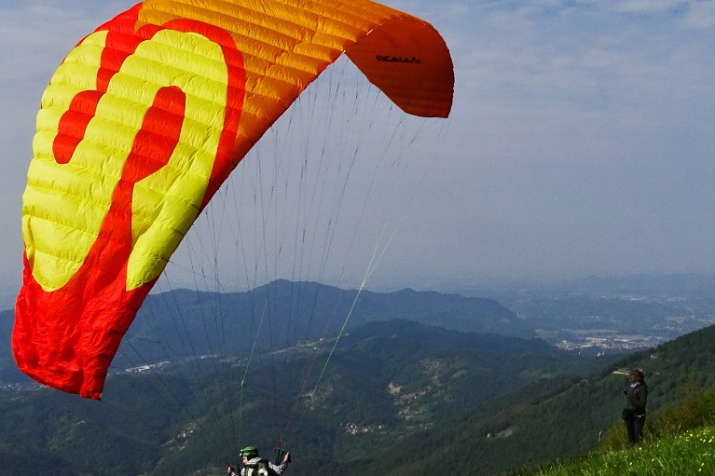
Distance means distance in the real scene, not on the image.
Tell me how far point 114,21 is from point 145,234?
352 centimetres

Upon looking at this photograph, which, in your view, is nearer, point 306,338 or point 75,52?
point 75,52

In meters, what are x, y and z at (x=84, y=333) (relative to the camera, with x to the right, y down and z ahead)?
(-2.90, 1.02, 8.12)

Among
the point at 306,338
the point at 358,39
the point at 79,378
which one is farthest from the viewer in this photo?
the point at 306,338

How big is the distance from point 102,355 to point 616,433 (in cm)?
1907

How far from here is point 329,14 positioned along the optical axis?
999cm

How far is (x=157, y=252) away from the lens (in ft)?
26.6

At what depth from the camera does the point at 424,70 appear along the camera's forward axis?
1352cm

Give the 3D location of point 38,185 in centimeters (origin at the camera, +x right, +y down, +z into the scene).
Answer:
(-376, -61, 914)

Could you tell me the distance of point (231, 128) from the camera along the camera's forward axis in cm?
870

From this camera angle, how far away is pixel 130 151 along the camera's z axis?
886 cm

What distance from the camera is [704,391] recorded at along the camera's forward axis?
24.2 meters

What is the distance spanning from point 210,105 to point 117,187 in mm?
1427

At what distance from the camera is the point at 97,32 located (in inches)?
401

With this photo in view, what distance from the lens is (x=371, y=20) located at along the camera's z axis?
10023 millimetres

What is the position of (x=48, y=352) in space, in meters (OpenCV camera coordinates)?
(-3.34, 1.25, 8.26)

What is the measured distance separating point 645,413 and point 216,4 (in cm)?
1331

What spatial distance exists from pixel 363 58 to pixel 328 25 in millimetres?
3554

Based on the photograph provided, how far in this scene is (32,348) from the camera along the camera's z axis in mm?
8479

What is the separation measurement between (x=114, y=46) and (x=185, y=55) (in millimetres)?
1059

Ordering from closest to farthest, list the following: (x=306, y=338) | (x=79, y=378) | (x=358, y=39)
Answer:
(x=79, y=378) → (x=358, y=39) → (x=306, y=338)

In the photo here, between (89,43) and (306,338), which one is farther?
(306,338)
